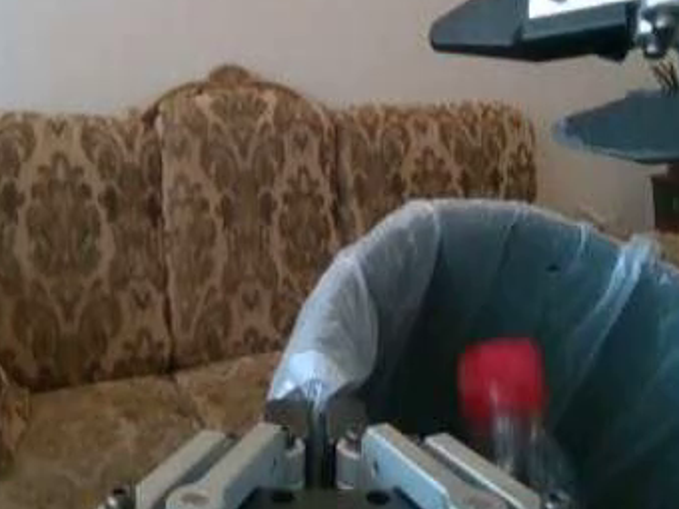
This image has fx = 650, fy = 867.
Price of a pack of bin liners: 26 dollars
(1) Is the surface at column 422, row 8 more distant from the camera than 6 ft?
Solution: Yes.
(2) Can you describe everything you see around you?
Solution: I'm looking past my gripper at a lined bin, with a blurry red-topped, clear item in or just above it. Behind it is a sofa with a brown and beige ornate pattern, set against a plain pale wall. Some dark, pointed parts stick in from the upper right.
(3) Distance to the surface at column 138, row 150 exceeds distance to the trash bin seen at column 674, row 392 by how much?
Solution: It's 4.4 ft deeper.
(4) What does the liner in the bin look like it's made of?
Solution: Thin, translucent plastic.
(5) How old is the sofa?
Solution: I can't tell from the photo.
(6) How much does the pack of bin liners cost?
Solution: The pack of bin liners costs 26 dollars.
